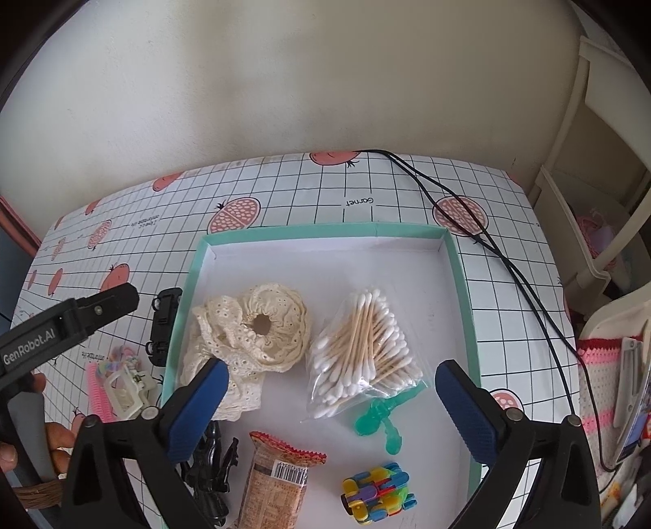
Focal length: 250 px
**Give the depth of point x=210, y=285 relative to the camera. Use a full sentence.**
The range from the camera to point x=210, y=285 is 21.9 cm.

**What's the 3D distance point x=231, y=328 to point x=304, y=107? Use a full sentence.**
The direct distance between point x=231, y=328 and point x=304, y=107 works out to 30.9 cm.

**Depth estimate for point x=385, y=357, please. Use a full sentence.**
The camera is separated from point x=385, y=357 by 15.7 cm.

